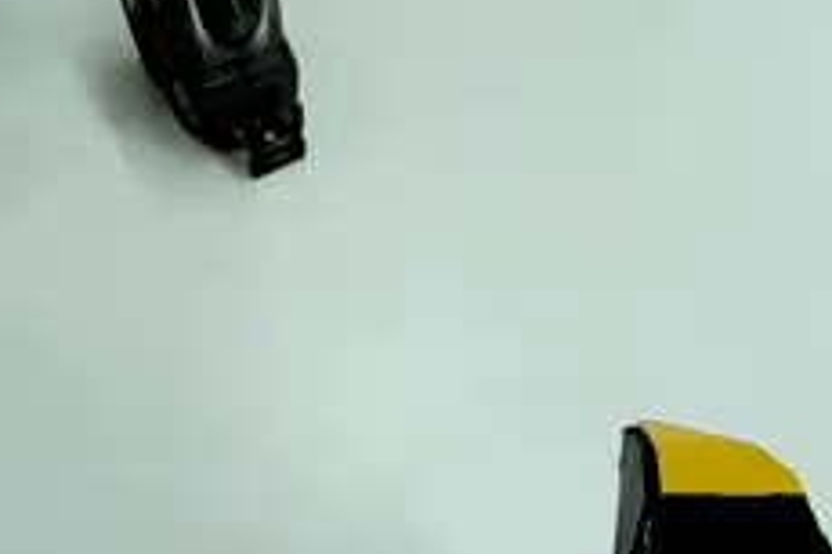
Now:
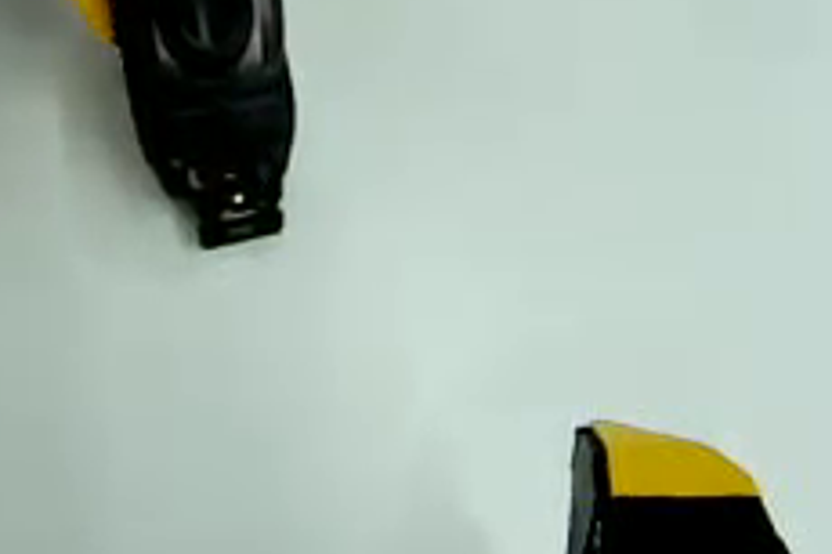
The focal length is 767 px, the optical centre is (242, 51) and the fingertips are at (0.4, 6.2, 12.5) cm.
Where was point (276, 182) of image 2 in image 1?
[295, 123]
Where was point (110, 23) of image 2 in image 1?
[132, 35]
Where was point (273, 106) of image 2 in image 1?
[284, 63]
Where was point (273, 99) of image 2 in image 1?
[283, 58]
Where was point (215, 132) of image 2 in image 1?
[243, 91]
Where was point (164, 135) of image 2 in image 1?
[203, 103]
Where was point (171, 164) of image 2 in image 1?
[216, 123]
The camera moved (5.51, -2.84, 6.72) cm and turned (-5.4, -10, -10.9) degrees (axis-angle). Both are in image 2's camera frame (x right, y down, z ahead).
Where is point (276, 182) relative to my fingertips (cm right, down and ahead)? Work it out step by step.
Same point in image 1: (295, 123)
Lens distortion: small
Corrected for the turn = (295, 123) rotated by (5.4, 10, 10.9) degrees = (423, 74)
Disparity in x = 423 - 276 = 147 px
Pixels from centre = 423 - 242 = 181 px
Depth = (focal length * move right - pixels from centre * move ahead) / disparity = (767 * 5.51 - 181 * 6.72) / 147 = (4226.17 - 1216.32) / 147 = 3009.85 / 147 = 20.5 cm
Right of the camera = (x - centre x) * depth / focal length = (276 - 242) * 20.5 / 767 = 0.9 cm
Down from the camera = (y - centre y) * depth / focal length = (182 - 51) * 20.5 / 767 = 3.5 cm
From the fingertips = (right, down, depth) - fingertips = (0.9, 3.5, 20.5) - (0.4, 6.2, 12.5) = (0.5, -2.7, 8.0) cm
Between the fingers? no
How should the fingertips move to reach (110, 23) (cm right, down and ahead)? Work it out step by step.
Same point in image 1: (132, 35)
Lens distortion: small
Corrected for the turn = (132, 35) rotated by (5.4, 10, 10.9) degrees = (277, -45)
Disparity in x = 277 - 110 = 167 px
Pixels from centre = 277 - 242 = 35 px
Depth = (focal length * move right - pixels from centre * move ahead) / disparity = (767 * 5.51 - 35 * 6.72) / 167 = (4226.17 - 235.2) / 167 = 3990.97 / 167 = 23.9 cm
Right of the camera = (x - centre x) * depth / focal length = (110 - 242) * 23.9 / 767 = -4.1 cm
Down from the camera = (y - centre y) * depth / focal length = (23 - 51) * 23.9 / 767 = -0.9 cm
From the fingertips = (right, down, depth) - fingertips = (-4.1, -0.9, 23.9) - (0.4, 6.2, 12.5) = (-4.5, -7.1, 11.4) cm
Between the fingers? no
